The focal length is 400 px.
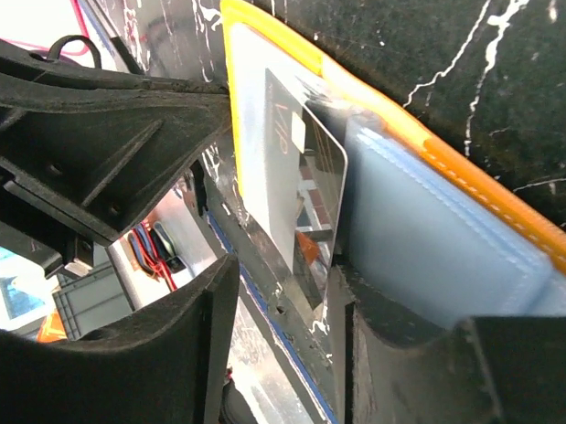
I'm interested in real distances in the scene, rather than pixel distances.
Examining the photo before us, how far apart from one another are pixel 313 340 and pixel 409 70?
184 millimetres

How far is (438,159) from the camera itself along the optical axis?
0.089 meters

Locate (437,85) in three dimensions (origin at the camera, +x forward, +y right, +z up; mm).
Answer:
(87, 34, 28)

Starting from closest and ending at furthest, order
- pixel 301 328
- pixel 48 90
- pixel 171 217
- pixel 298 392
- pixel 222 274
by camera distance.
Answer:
pixel 222 274
pixel 48 90
pixel 301 328
pixel 298 392
pixel 171 217

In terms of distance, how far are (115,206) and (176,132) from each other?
0.044 m

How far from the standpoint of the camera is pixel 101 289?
2.259m

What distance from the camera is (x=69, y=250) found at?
0.166 metres

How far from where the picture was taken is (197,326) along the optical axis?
8.6 centimetres

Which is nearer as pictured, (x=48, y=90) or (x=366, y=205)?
(x=366, y=205)

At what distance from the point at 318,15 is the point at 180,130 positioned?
0.086 m

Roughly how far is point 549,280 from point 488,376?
0.171 ft

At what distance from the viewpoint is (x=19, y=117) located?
14.3 cm

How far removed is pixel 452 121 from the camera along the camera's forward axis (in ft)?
0.286

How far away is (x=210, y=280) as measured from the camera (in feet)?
0.365

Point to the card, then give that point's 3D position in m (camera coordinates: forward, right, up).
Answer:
(297, 174), at (0.137, 0.005, 0.013)

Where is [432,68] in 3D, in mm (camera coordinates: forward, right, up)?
(86, 33, 32)

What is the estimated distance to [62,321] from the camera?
2.144 meters

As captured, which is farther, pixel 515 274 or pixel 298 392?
pixel 298 392
